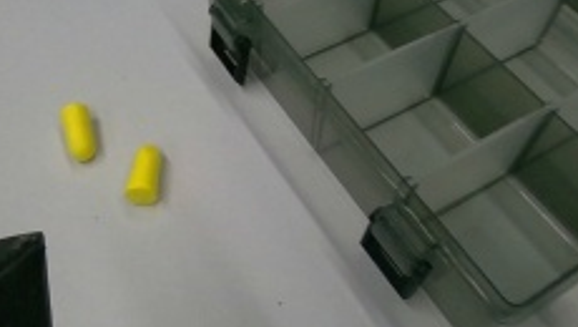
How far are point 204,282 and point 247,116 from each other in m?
0.079

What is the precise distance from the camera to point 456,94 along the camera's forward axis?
237mm

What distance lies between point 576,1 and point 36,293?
250 millimetres

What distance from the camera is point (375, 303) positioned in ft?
0.641

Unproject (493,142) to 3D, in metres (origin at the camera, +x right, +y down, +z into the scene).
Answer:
(0.069, -0.007, 0.189)

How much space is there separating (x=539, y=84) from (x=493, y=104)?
5.3 centimetres

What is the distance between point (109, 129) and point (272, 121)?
0.235 feet

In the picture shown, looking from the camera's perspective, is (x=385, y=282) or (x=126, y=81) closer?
(x=385, y=282)

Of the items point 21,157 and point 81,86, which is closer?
point 21,157

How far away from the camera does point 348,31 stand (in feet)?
0.864

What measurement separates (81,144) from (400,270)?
0.445 ft

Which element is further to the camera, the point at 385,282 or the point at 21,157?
the point at 21,157

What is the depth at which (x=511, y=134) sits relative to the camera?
193mm

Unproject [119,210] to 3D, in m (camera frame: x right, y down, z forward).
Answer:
(-0.068, 0.019, 0.215)

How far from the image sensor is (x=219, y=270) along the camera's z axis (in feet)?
0.659

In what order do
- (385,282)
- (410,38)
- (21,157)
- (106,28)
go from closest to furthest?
(385,282) → (21,157) → (410,38) → (106,28)

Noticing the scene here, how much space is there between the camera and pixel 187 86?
25.2 centimetres

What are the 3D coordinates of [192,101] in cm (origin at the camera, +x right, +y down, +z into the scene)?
(-4.4, -2.7, 24.7)

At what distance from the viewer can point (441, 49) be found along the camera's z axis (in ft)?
0.732

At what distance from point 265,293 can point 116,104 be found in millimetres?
112

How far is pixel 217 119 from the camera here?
0.792ft

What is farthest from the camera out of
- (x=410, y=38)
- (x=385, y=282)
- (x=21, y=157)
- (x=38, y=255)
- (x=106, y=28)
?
(x=106, y=28)

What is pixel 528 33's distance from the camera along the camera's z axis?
25.8 cm
